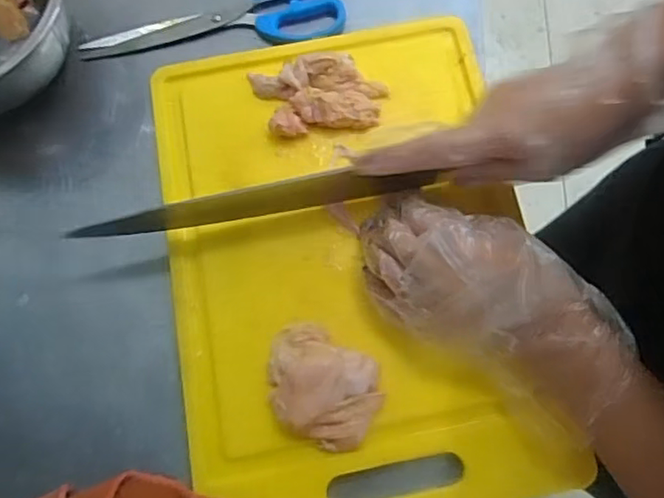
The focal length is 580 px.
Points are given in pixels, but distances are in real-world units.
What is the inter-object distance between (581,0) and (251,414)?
1.459m

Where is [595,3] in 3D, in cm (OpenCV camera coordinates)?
(68.7, -63.9, 145.8)

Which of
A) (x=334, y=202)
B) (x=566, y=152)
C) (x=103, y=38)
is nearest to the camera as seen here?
(x=566, y=152)

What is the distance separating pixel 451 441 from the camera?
1.195ft

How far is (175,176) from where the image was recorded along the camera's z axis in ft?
1.403

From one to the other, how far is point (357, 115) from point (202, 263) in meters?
0.150

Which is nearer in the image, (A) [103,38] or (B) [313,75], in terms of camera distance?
(B) [313,75]

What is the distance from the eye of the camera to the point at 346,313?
0.391 metres

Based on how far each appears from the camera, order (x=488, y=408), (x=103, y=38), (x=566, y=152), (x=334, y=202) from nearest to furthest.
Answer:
1. (x=566, y=152)
2. (x=488, y=408)
3. (x=334, y=202)
4. (x=103, y=38)

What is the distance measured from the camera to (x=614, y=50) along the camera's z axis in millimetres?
312

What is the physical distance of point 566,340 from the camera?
0.323 metres

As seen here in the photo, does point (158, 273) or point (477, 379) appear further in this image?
point (158, 273)

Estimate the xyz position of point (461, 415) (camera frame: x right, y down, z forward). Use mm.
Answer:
(83, 106, 367)

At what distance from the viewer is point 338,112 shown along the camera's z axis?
41.2 cm

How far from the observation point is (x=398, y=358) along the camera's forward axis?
1.236 feet

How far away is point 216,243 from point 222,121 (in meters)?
0.096

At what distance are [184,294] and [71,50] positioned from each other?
222 mm

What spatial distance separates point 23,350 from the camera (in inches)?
16.30

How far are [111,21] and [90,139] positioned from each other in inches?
3.92

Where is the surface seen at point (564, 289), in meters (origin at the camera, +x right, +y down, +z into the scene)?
(0.136, 0.024, 0.332)

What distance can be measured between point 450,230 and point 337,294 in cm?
10.0

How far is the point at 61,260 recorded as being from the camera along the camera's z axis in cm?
42.1

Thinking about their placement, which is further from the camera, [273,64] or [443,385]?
[273,64]
